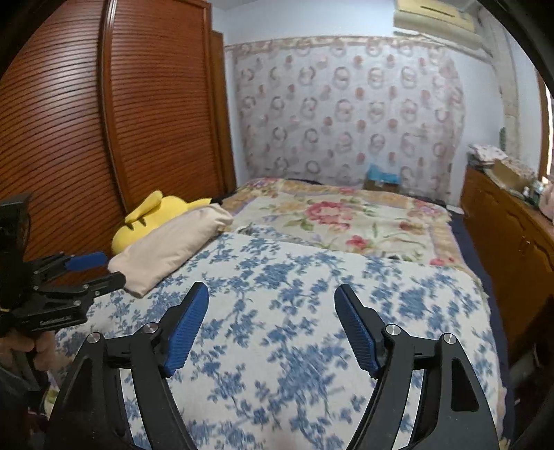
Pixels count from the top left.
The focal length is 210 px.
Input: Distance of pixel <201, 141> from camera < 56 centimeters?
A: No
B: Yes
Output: A
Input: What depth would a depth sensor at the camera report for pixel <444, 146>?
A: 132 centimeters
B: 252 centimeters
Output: A
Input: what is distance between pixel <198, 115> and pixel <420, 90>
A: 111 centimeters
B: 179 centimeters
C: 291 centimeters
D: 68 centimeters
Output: B
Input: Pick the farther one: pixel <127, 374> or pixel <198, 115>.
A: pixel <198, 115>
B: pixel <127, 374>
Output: A
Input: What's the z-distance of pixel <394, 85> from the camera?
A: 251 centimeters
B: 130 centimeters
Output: B
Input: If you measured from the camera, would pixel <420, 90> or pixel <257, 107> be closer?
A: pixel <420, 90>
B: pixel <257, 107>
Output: A
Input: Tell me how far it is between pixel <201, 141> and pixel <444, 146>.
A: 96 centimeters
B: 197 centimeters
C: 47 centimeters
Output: B
